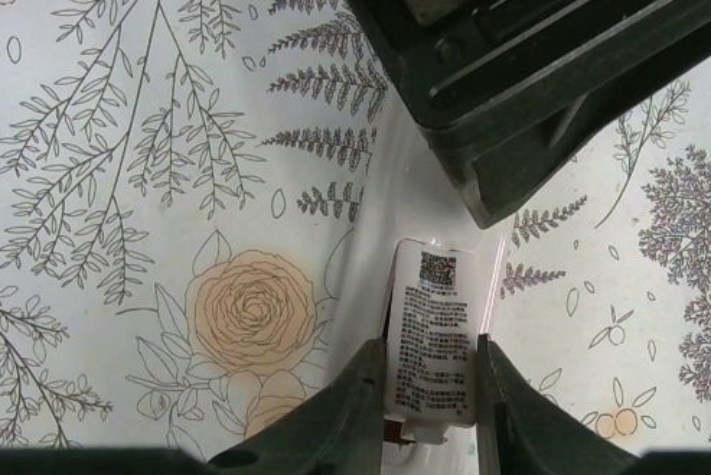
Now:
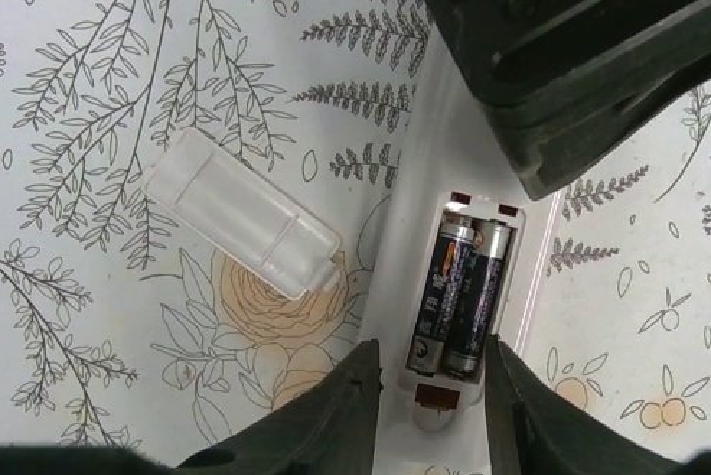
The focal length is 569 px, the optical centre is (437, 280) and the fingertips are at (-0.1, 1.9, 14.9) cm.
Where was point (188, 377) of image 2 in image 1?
[162, 407]
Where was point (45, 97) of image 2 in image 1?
[27, 146]
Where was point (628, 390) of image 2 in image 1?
[582, 403]
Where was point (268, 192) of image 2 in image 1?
[240, 228]
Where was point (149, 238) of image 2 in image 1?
[125, 275]
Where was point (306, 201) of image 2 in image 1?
[275, 236]
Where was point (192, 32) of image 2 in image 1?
[168, 85]
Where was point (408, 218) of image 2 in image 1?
[371, 247]
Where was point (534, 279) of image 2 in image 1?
[488, 301]
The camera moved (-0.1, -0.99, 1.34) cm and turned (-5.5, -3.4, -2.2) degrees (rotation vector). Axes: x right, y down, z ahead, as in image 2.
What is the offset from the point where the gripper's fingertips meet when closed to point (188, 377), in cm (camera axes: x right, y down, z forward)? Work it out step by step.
Match in image 1: (162, 407)
Lens distortion: small
Corrected for the turn = (162, 407) rotated by (5.5, 3.4, 2.2) degrees = (203, 339)
Disparity in y = 339 − 377 = -38 px
Pixels from centre = 339 − 280 = 59 px
Depth = (focal length × move down − pixels from centre × move ahead) / disparity = (569 × (-0.99) − 59 × 1.34) / (-38) = (-563.31 − 79.06) / (-38) = -642.37 / (-38) = 16.9 cm
Right of the camera = (x − centre x) × depth / focal length = (188 − 437) × 16.9 / 569 = -7.4 cm
Down from the camera = (y − centre y) × depth / focal length = (377 − 280) × 16.9 / 569 = 2.9 cm
From the fingertips = (right, down, depth) − fingertips = (-7.4, 2.9, 16.9) − (-0.1, 1.9, 14.9) = (-7.3, 1.0, 2.0) cm
Between the fingers? no
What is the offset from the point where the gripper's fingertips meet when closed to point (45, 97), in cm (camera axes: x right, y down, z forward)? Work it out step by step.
Match in image 1: (27, 146)
Lens distortion: small
Corrected for the turn = (27, 146) rotated by (5.5, 3.4, 2.2) degrees = (72, 78)
Disparity in x = 72 − 45 = 27 px
Pixels from centre = 72 − 437 = -365 px
Depth = (focal length × move right − pixels from centre × move ahead) / disparity = (569 × (-0.1) − (-365) × 1.34) / 27 = (-56.9 − (-489.1)) / 27 = 432.2 / 27 = 16.0 cm
Right of the camera ≈ -11.2 cm
Down from the camera ≈ -5.2 cm
From the fingertips = (right, down, depth) − fingertips = (-11.2, -5.2, 16.0) − (-0.1, 1.9, 14.9) = (-11.1, -7.1, 1.1) cm
Between the fingers? no
